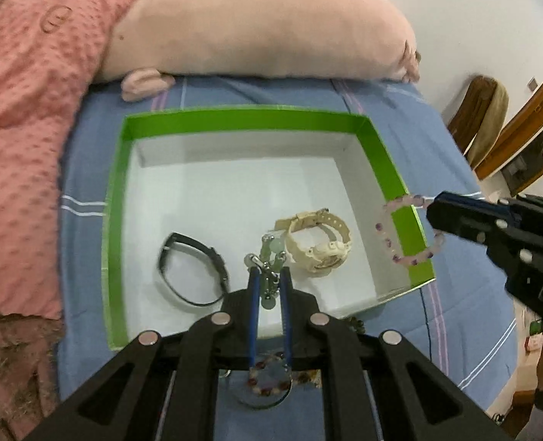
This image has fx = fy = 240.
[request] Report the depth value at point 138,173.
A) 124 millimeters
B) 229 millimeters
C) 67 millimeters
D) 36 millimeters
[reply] B
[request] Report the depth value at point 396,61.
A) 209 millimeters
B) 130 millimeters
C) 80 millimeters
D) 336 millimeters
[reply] D
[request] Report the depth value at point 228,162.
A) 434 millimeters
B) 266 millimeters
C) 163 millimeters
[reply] B
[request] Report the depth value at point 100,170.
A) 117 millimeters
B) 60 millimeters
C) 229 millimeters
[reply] C
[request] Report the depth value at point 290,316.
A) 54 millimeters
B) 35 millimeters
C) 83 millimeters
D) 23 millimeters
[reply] C
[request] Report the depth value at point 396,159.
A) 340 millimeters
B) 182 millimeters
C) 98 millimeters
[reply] A
